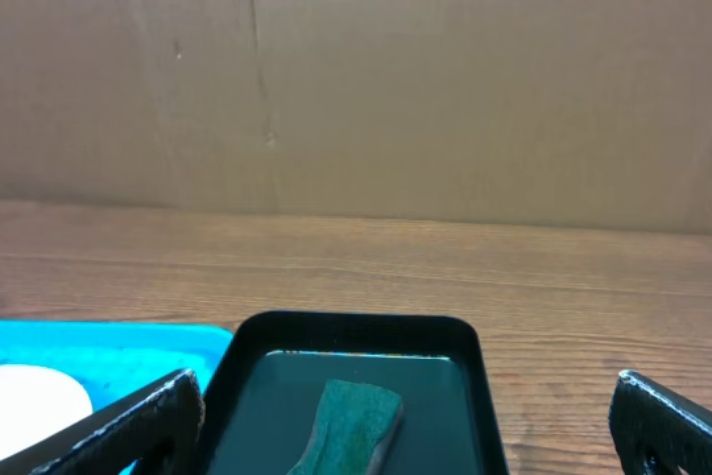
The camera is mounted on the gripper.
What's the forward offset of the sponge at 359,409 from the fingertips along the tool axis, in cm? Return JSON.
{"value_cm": 13.7}
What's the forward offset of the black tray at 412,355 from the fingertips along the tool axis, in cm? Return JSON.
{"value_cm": 21.7}
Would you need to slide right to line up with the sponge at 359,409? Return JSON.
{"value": false}
